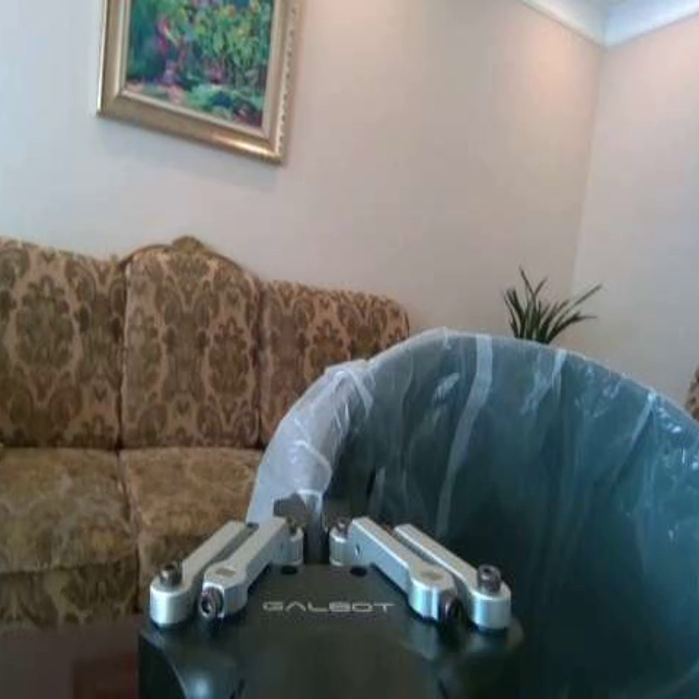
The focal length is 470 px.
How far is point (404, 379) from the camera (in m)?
0.277
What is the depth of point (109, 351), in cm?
166.1
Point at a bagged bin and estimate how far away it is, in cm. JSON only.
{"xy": [542, 465], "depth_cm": 29.1}
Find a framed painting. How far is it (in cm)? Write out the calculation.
Position in the image: (192, 69)
Opposite edges: (101, 71), (290, 81)
Span in pixels = sqrt((290 - 101)^2 + (81 - 71)^2) = 189 px
Real span: about 80.0 cm
Depth = focal length * real span / span in pixels = 470 * 80.0 / 189 = 198.9 cm
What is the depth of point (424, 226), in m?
2.568
